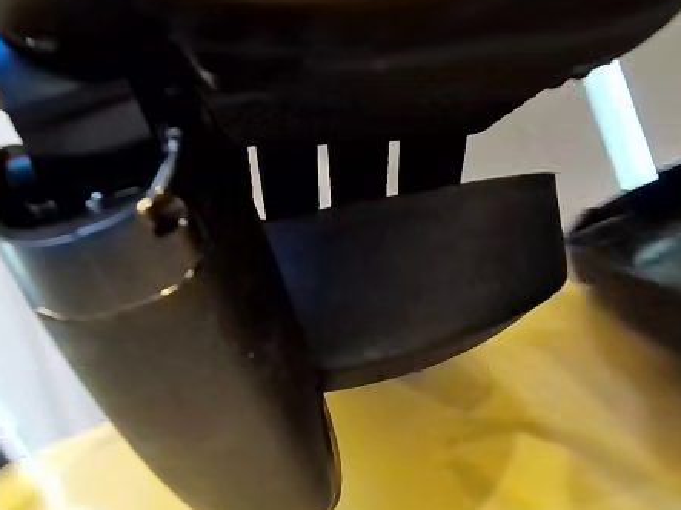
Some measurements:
Operator: Give me the range from the camera to the surface at (x=320, y=460). Answer in a sentence.
Robot: The z-distance from the camera to the surface at (x=320, y=460) is 7.2 centimetres.
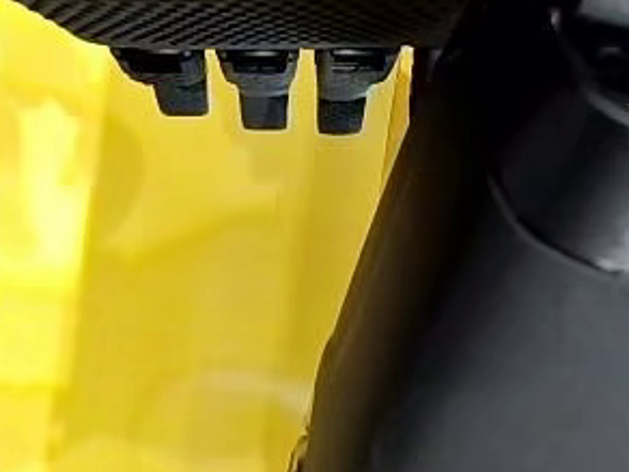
Operator: Give me the range from the camera to the surface at (x=16, y=117). Answer in a sentence.
Robot: The z-distance from the camera to the surface at (x=16, y=117) is 44.5 centimetres.
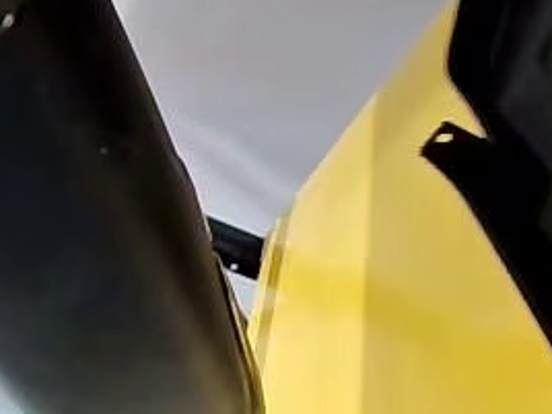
Operator: Give me the range from the camera to the surface at (x=62, y=297). Answer in a sentence.
Robot: The z-distance from the camera to the surface at (x=62, y=297) is 6.6 centimetres.
